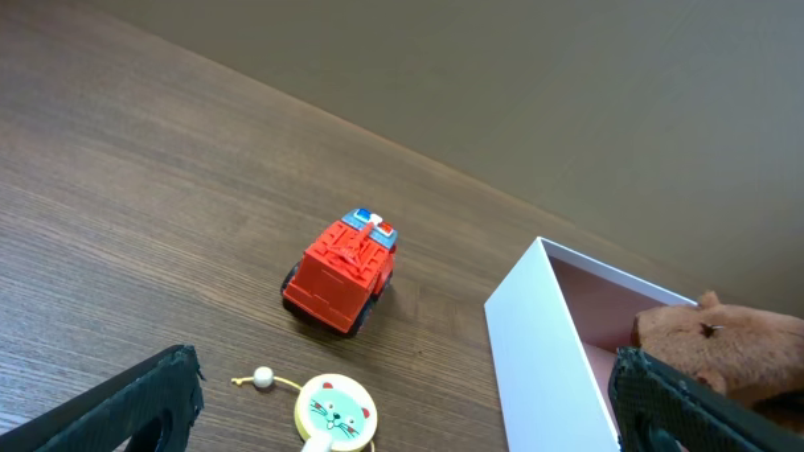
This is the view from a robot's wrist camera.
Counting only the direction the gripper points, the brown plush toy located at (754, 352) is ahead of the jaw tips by 11.0 cm.
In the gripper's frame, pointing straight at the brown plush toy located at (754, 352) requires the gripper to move down.
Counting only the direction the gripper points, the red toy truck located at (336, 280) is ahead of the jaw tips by 15.3 cm.
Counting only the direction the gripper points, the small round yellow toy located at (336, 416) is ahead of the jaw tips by 10.3 cm.
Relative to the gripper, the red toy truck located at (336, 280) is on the left.
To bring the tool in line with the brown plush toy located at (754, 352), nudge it right.
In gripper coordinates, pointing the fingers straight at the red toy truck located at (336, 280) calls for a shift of 4.4 cm to the left and 8.4 cm down.
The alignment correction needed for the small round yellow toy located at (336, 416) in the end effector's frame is 4.1 cm to the left and 14.6 cm down.
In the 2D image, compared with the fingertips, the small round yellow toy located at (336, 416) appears lower.
